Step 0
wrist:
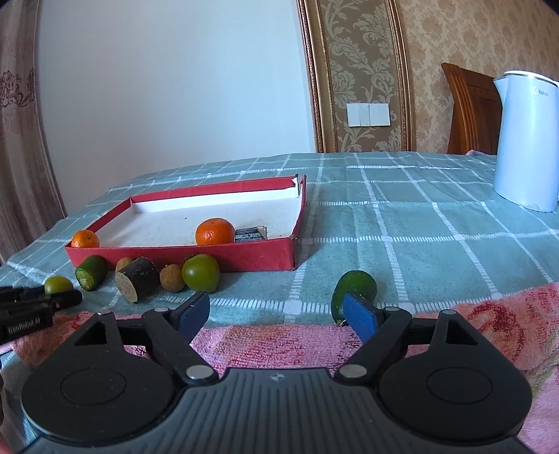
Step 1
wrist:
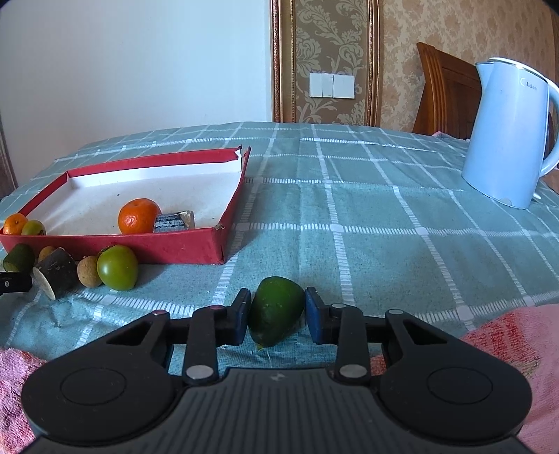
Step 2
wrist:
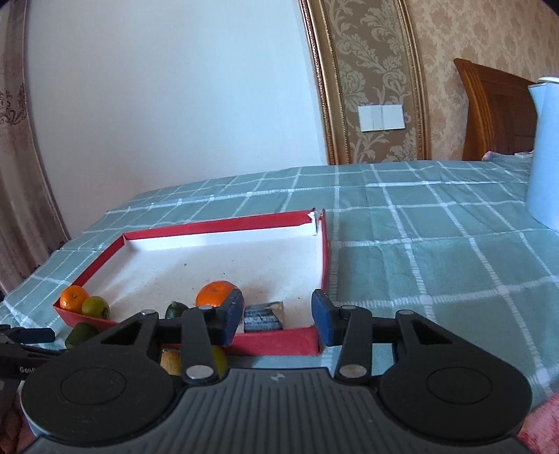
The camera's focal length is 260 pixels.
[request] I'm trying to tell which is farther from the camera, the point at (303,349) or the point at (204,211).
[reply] The more distant is the point at (204,211).
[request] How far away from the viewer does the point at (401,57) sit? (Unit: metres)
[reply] 0.681 m or so.
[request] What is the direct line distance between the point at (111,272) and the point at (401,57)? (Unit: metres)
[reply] Roughly 1.017 m.
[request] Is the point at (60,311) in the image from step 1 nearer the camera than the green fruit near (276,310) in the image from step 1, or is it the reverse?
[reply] It looks like the green fruit near (276,310) in the image from step 1 is nearer.
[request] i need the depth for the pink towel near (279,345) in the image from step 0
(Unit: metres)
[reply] Somewhere near 0.150 m.
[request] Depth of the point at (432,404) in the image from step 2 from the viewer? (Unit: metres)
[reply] Approximately 0.040 m.
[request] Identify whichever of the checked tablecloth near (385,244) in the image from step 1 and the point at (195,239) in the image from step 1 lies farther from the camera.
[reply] The checked tablecloth near (385,244) in the image from step 1, by depth.
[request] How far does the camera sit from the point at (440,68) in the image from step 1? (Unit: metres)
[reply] 0.764 m from the camera.
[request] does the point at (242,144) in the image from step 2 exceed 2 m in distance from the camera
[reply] No
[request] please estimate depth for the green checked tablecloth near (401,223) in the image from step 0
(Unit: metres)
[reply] I'd estimate 0.292 m.
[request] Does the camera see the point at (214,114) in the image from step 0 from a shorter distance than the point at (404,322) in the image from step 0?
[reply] No
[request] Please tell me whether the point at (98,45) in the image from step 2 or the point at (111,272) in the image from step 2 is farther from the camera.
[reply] The point at (98,45) in the image from step 2 is further.
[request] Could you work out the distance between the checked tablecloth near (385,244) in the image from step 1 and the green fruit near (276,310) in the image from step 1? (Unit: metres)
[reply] The distance is about 0.139 m.
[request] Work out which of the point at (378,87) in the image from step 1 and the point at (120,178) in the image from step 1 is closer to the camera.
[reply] The point at (120,178) in the image from step 1, I think.
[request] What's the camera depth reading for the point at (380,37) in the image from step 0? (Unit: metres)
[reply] Roughly 0.718 m from the viewpoint.
